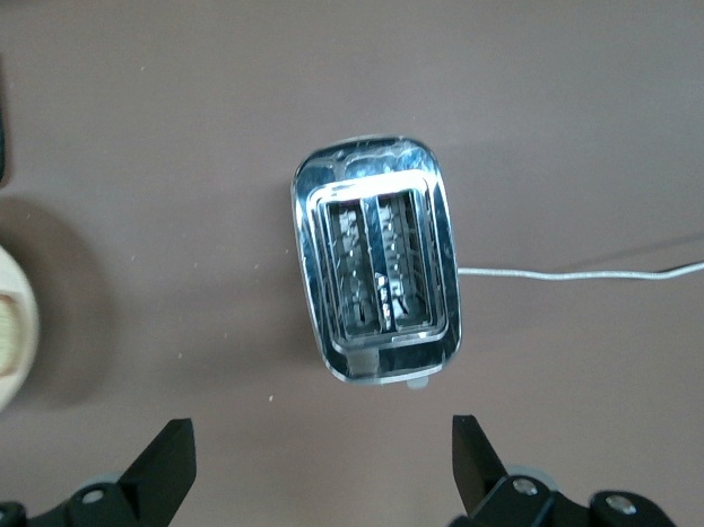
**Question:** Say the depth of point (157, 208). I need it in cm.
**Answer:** Roughly 60.3 cm from the viewpoint.

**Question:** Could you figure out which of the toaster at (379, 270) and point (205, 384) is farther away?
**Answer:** The farther one is point (205, 384).

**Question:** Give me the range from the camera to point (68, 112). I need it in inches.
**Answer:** Roughly 23.2 in from the viewpoint.

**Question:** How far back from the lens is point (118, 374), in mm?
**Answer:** 628 mm or so.

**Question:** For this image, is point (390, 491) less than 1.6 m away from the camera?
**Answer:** yes

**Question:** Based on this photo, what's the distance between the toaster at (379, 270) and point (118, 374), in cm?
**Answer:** approx 44.0 cm

